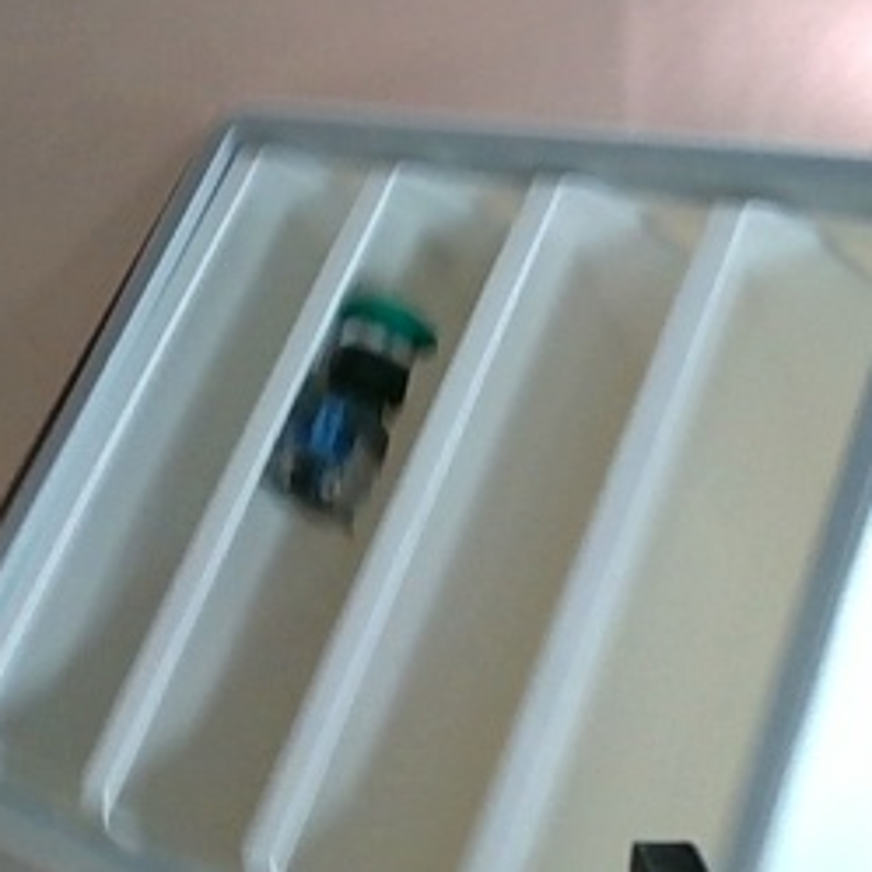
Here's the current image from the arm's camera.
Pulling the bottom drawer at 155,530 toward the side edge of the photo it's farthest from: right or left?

right

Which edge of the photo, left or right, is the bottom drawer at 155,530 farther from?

right

